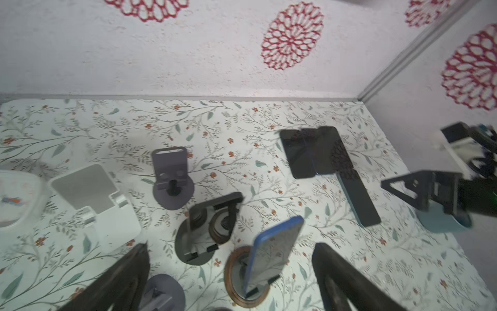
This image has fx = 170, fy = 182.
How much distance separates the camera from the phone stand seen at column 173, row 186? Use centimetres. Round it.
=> 33 centimetres
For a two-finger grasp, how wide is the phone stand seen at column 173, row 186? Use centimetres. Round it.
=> 6 centimetres
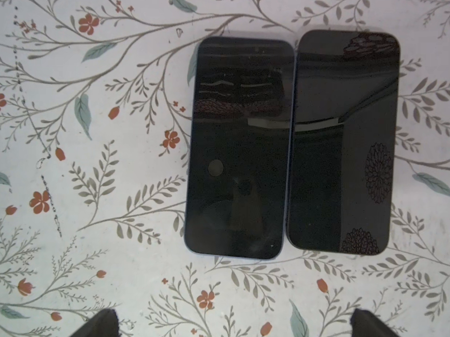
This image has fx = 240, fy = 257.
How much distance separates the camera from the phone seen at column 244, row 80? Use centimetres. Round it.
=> 18 centimetres
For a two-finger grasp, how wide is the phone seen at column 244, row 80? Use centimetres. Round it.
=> 7 centimetres
